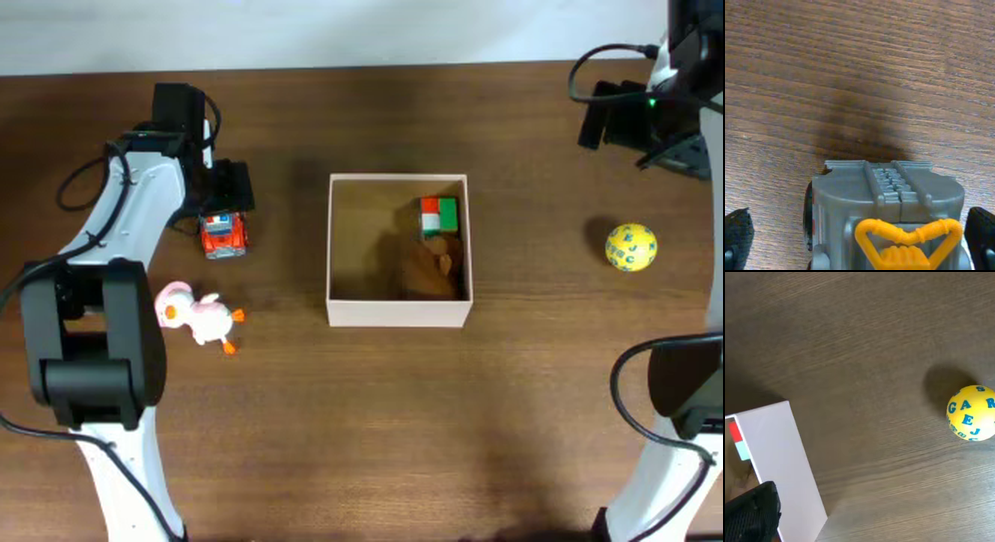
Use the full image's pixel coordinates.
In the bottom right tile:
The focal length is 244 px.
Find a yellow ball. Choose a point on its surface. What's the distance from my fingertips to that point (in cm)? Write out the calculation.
Where the fingertips would meet: at (894, 495), depth ≈ 9.5 cm
Yellow ball: at (975, 412), depth ≈ 26.2 cm
Forward = object depth − fingertip depth = 26.2 − 9.5 = 16.7 cm
Right of the fingertips ≈ 8.6 cm
Down from the fingertips ≈ -2.8 cm
Straight-line distance = √(forward² + right² + down²) = √(16.7² + 8.6² + (-2.8)²) = 19.0 cm
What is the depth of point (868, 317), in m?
0.315
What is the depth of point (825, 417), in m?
0.340
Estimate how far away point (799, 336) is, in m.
0.325
